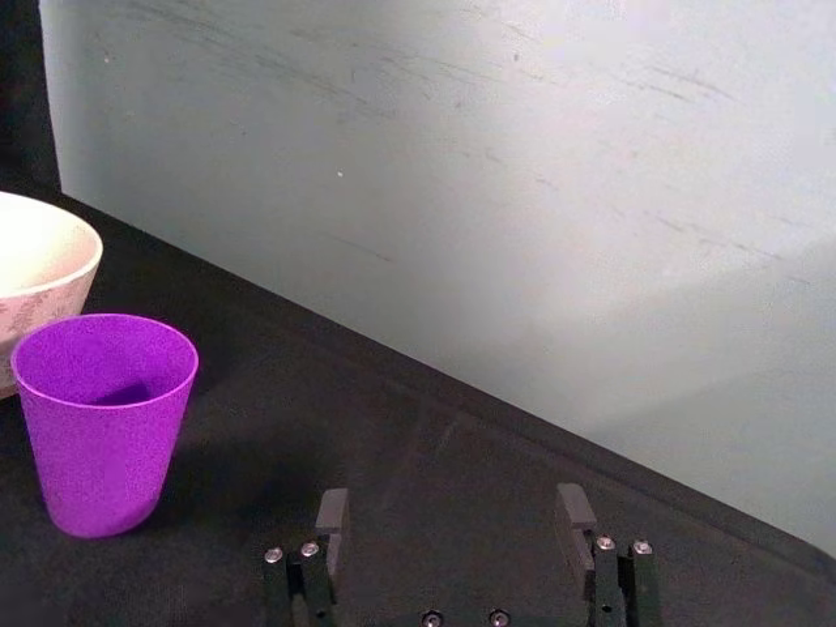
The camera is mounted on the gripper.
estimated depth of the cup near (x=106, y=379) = 240 mm
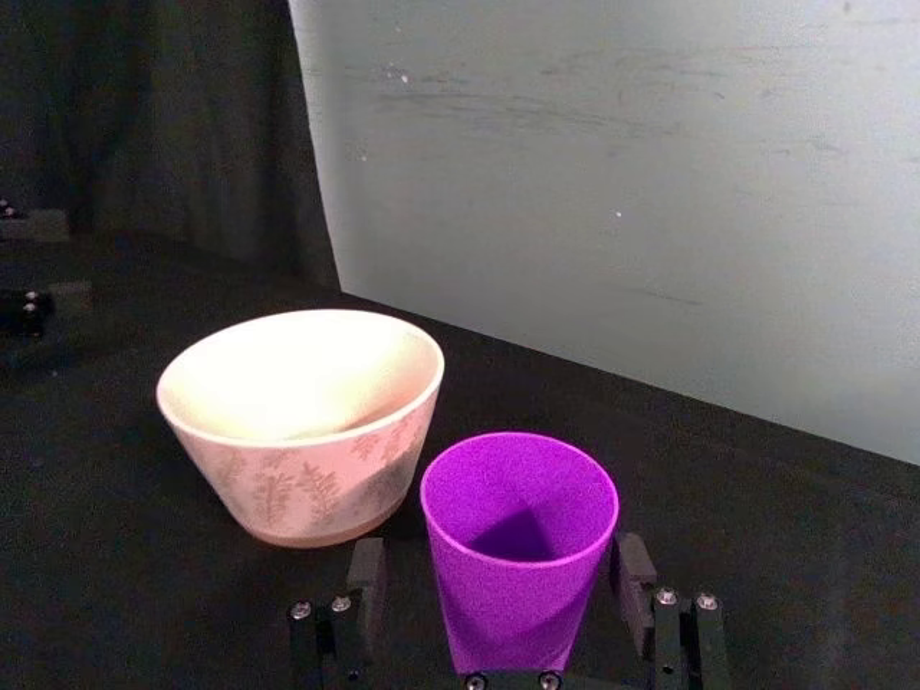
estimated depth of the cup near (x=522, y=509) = 227 mm
